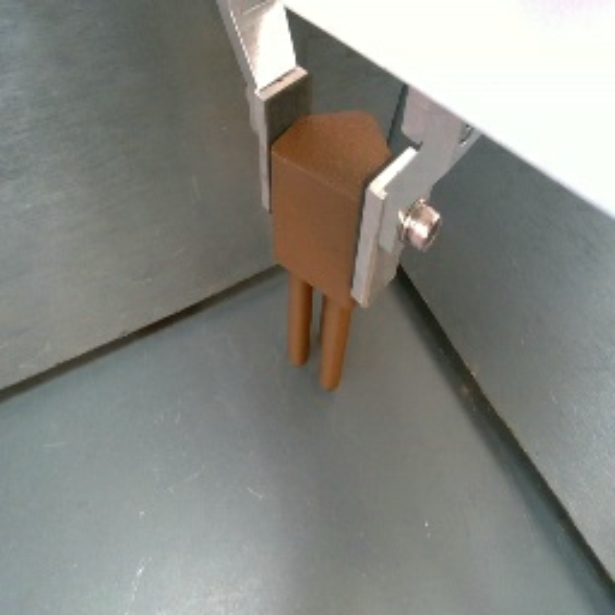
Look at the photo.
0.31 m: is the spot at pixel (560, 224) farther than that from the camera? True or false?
false
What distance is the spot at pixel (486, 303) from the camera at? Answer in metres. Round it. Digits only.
0.20
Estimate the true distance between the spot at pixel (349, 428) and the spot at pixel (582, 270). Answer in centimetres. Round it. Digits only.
12
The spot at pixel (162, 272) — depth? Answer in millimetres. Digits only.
205
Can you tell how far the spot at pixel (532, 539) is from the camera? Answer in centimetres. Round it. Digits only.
17
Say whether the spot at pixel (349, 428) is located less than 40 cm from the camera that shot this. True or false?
true
